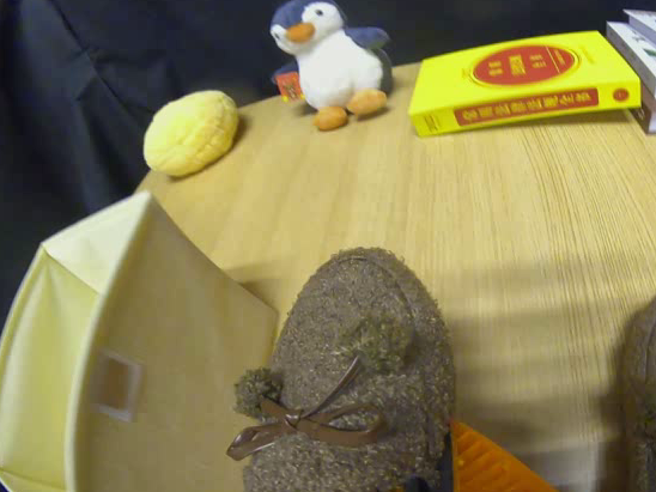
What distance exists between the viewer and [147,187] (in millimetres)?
684

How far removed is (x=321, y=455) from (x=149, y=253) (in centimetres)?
16.8

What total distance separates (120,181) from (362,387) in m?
1.102

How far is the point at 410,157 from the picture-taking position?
16.81 inches

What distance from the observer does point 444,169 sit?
39.2cm

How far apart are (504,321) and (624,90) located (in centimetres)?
31.2

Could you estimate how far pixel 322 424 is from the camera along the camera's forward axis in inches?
4.25

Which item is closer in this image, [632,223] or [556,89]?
[632,223]

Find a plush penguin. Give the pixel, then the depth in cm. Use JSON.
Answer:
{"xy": [329, 62], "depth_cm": 48.4}

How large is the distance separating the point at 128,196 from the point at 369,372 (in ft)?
3.623

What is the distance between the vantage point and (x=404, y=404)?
11.2 cm

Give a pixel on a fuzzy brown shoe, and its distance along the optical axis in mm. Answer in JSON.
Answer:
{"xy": [350, 382], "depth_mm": 119}

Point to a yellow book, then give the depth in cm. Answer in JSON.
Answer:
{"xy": [523, 83], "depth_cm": 36.0}

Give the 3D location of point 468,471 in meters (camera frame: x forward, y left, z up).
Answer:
(0.091, -0.037, -0.075)

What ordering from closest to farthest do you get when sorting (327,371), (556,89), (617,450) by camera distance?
(327,371), (617,450), (556,89)

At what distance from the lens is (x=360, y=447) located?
99 mm

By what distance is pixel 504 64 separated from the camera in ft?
1.339

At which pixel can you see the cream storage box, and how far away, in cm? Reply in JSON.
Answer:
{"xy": [128, 382], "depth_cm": 17.6}

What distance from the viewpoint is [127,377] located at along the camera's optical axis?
0.581 ft

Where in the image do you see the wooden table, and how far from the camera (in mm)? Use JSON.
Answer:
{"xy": [559, 214], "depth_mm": 298}

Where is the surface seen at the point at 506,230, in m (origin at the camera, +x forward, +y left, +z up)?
(0.313, -0.152, 0.017)

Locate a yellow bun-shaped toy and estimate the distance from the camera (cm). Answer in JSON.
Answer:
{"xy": [190, 133], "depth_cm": 56.1}

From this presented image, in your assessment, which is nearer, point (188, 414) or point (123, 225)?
point (188, 414)
